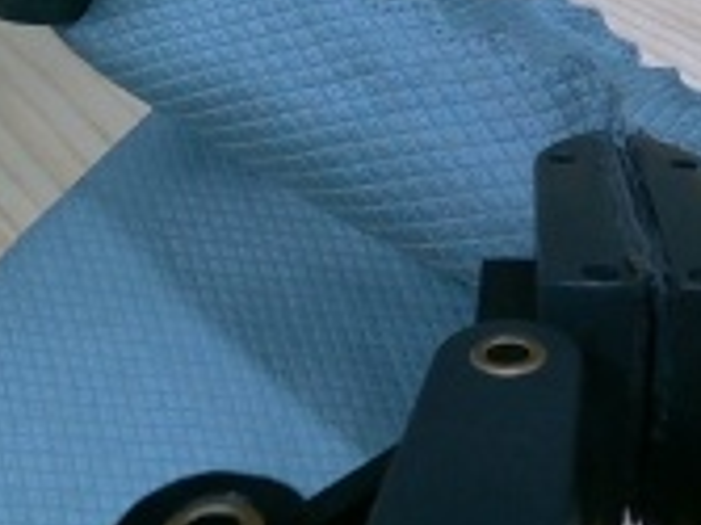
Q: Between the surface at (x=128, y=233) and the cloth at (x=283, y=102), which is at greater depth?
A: The surface at (x=128, y=233)
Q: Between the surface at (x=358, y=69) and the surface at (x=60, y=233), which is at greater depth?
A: The surface at (x=60, y=233)
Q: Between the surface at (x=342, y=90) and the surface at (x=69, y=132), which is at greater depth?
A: The surface at (x=69, y=132)
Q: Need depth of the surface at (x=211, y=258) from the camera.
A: 19.6 cm
